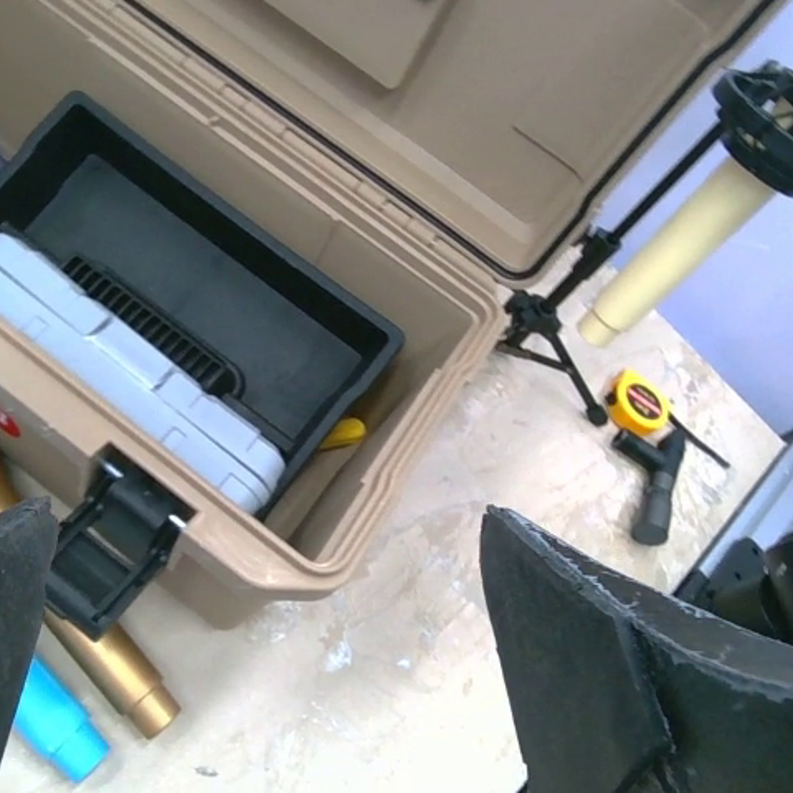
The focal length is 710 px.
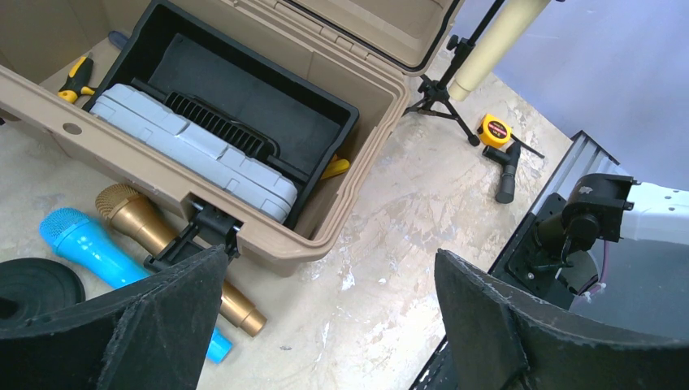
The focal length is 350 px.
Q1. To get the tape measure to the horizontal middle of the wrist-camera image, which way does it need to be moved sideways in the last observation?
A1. left

